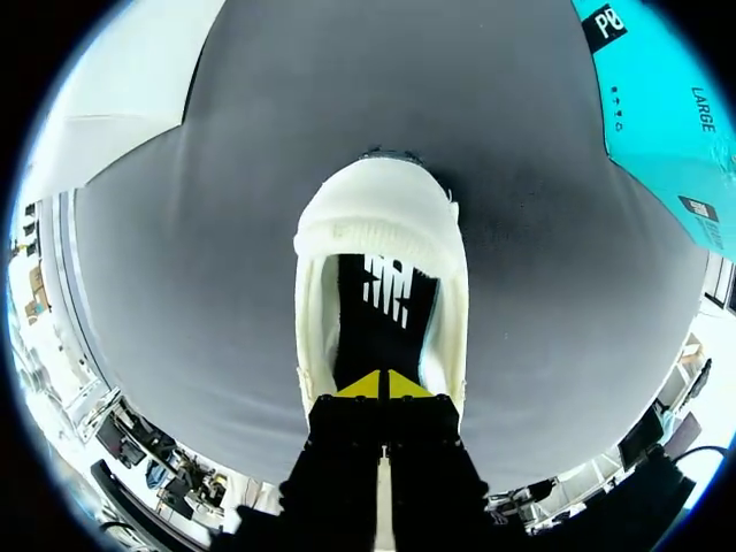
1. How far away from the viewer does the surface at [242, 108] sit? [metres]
0.128
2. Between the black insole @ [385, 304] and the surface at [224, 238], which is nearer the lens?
black insole @ [385, 304]
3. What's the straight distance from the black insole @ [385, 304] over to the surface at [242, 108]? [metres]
0.189
